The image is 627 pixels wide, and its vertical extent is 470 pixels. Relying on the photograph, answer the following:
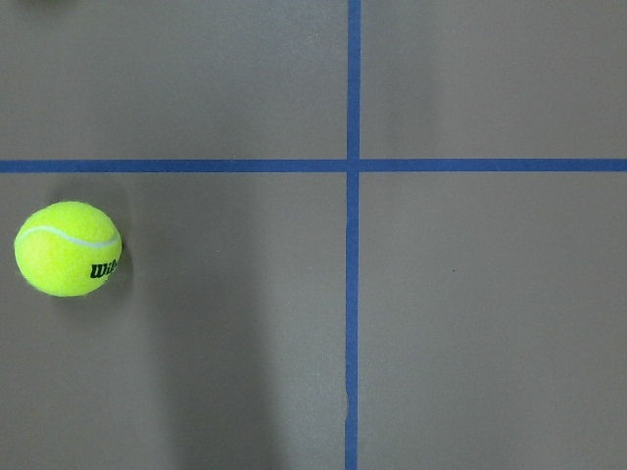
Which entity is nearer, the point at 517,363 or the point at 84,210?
the point at 84,210

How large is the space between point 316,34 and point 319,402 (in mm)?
294

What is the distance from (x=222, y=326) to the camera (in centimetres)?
36.5

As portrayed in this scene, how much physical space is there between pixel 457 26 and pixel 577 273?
21.8cm

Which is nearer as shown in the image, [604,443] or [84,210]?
[84,210]

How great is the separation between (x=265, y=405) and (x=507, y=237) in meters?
0.24

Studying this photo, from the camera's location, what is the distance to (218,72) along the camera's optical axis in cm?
35.4

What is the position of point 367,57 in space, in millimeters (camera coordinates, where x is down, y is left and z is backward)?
(-138, -42, -354)

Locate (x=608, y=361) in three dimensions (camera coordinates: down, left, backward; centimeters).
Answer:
(10.4, -24.0, -36.6)

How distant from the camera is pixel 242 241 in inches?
14.23

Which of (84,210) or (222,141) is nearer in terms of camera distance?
(84,210)

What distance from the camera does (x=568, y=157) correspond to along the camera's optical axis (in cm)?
35.7

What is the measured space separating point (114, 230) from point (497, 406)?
330 mm

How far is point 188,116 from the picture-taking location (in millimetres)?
356

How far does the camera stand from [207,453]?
0.37 metres

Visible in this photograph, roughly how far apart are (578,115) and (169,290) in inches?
13.90

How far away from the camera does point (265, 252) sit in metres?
0.36

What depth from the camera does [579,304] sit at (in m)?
0.36

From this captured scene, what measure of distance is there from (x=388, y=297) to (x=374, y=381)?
0.229 ft

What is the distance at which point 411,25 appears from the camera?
352mm

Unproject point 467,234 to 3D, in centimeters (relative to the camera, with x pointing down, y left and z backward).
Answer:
(0.1, -12.3, -36.1)
